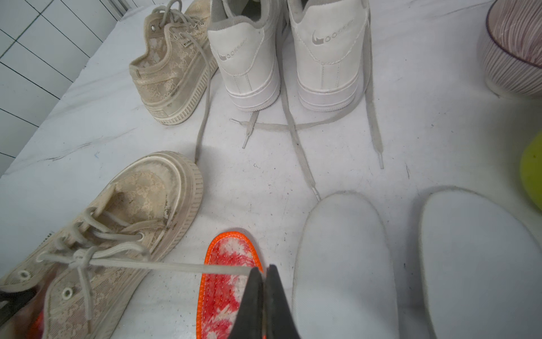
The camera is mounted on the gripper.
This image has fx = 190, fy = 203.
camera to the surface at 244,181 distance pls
9.6 inches

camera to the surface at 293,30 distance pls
7.7 inches

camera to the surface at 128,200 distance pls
8.2 inches

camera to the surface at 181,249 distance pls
9.0 inches

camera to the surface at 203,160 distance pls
10.8 inches

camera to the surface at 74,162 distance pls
13.7 inches

